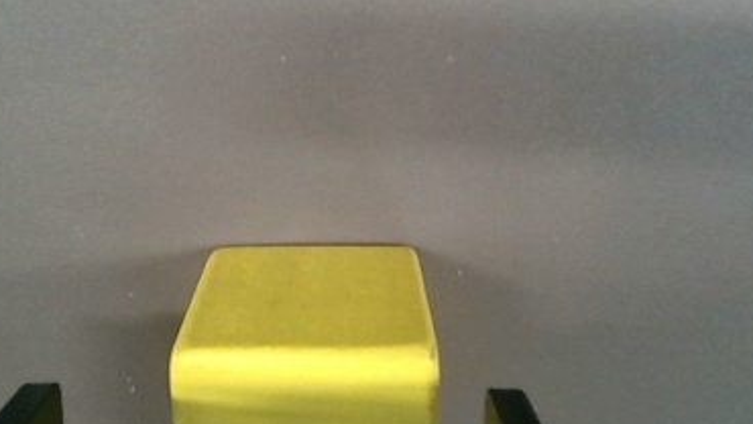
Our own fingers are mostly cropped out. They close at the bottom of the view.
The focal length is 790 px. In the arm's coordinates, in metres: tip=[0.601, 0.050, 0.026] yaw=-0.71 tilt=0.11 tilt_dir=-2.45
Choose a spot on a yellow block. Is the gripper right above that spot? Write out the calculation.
Yellow block: pixel (302, 363)
Going straight down, the gripper lands at: (280, 414)
Gap right in the image ≈ 0.006 m
Gap up in the image ≈ 0.019 m
Image right, in the arm's axes = (cos(yaw), sin(yaw)) = (cos(-0.71), sin(-0.71)) = (0.758, -0.652)
Image up, in the arm's axes = (-sin(yaw), cos(yaw)) = (0.652, 0.758)
Move = gap right * image right + gap up * image up = 0.006 * (0.758, -0.652) + 0.019 * (0.652, 0.758) = (0.017, 0.010) m
Target = tip + move = (0.601, 0.050) + (0.017, 0.010) = (0.618, 0.060) m
Distance to move = sqrt(0.017^2 + 0.010^2) = 0.01972 m
Lined up (within 0.02 m)? 0.01972 < 0.02, so yes
